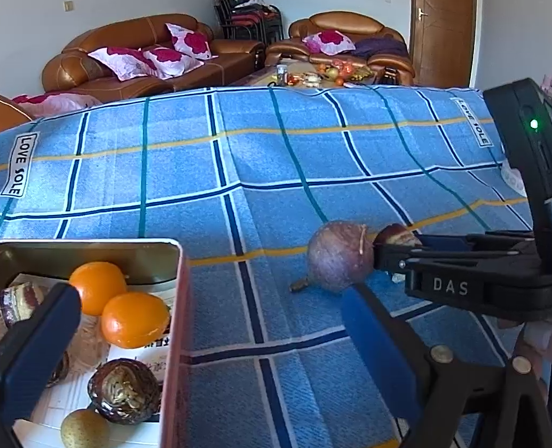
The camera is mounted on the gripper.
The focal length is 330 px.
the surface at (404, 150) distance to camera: 0.375 meters
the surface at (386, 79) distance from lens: 2.737 meters
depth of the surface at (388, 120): 0.392 meters
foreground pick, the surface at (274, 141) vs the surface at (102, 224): the surface at (102, 224)
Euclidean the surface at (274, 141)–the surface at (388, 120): 0.164 meters
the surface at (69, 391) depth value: 0.142 meters
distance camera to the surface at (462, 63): 3.353 meters
